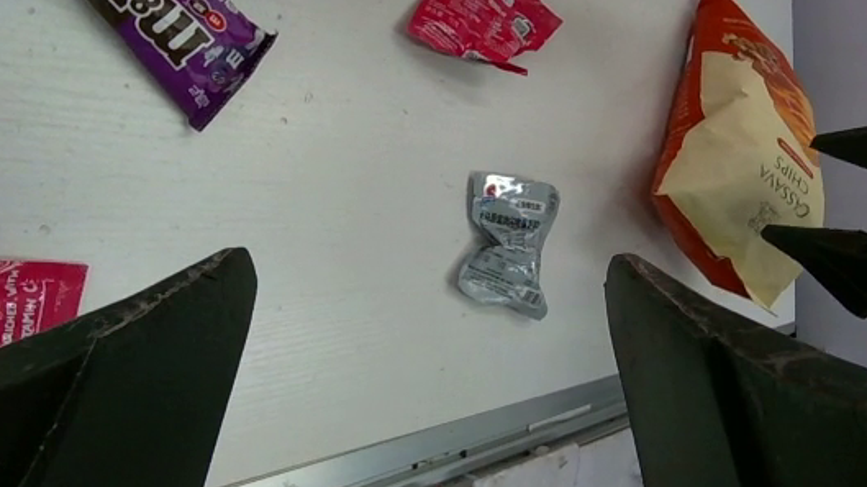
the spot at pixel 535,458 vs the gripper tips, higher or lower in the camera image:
Lower.
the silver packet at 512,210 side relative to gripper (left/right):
Right.
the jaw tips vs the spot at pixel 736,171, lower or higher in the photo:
Lower.
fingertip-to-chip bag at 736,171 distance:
0.409 meters.
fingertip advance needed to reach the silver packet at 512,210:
0.187 meters.
